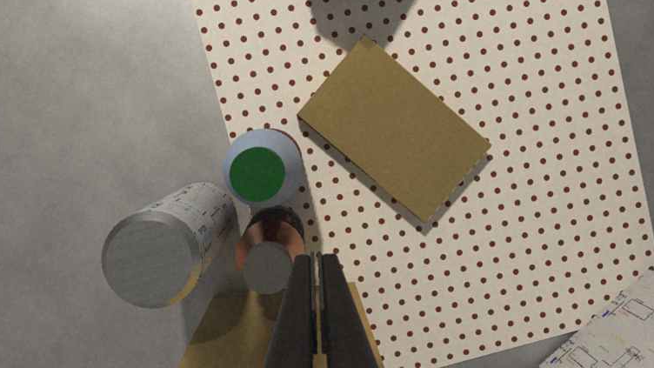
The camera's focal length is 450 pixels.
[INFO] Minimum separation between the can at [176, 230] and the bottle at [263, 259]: 0.4 inches
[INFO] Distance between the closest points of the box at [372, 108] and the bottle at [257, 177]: 0.6 inches
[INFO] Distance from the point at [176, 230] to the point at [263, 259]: 2.4 inches
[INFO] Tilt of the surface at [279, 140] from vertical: 25 degrees
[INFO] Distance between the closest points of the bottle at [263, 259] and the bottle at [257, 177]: 0.5 inches
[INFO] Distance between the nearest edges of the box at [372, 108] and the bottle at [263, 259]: 2.4 inches
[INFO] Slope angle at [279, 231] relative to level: 61 degrees
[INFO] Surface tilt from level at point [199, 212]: 90 degrees
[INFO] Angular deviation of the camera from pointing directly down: 8 degrees
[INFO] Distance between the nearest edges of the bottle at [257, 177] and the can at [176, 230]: 0.8 inches
